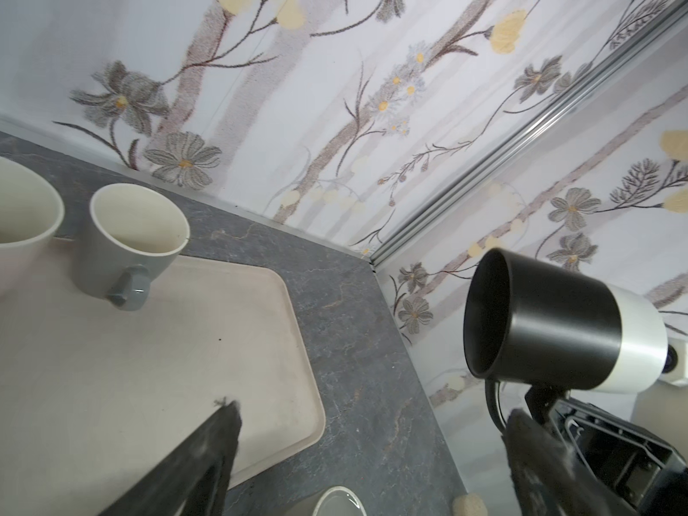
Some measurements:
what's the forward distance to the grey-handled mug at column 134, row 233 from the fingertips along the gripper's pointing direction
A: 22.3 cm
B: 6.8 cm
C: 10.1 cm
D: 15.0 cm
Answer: A: 22.3 cm
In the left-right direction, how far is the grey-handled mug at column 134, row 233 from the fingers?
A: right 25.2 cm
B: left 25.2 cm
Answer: B: left 25.2 cm
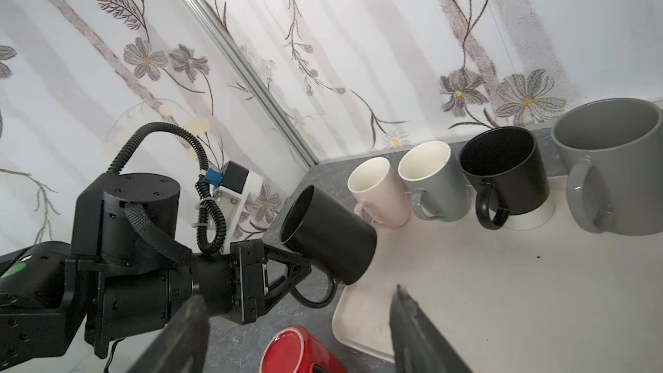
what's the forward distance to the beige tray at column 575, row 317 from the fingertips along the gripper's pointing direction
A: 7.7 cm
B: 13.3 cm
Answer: B: 13.3 cm
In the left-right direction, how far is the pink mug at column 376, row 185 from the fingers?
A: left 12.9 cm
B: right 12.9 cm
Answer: B: right 12.9 cm
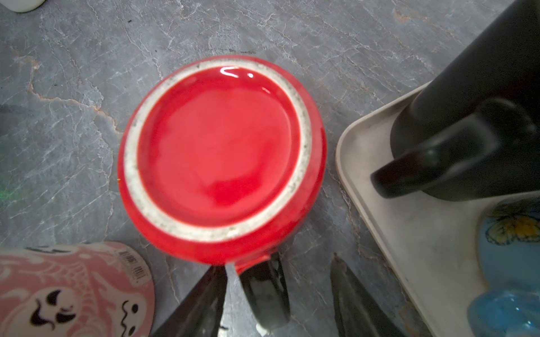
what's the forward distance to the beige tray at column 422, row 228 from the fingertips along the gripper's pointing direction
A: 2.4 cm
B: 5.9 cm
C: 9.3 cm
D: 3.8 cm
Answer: D: 3.8 cm
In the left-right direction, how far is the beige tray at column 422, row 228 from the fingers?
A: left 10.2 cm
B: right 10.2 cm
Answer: B: right 10.2 cm
